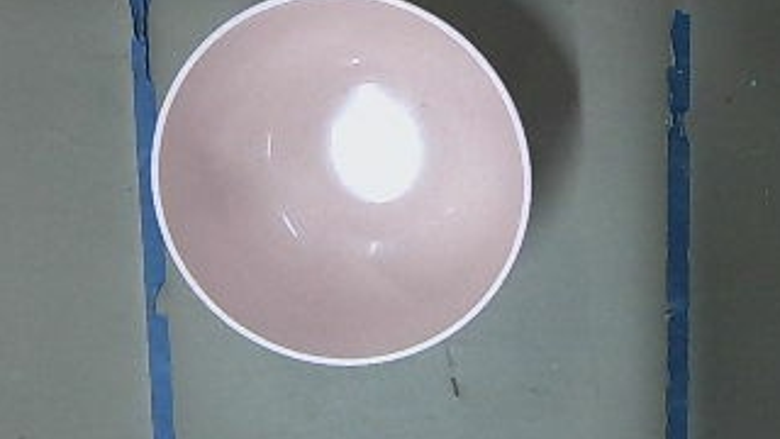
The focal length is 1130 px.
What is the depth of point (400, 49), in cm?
47.4
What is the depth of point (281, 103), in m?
0.489
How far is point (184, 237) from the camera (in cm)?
45.5
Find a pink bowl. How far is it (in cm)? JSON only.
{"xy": [340, 176], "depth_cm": 50.0}
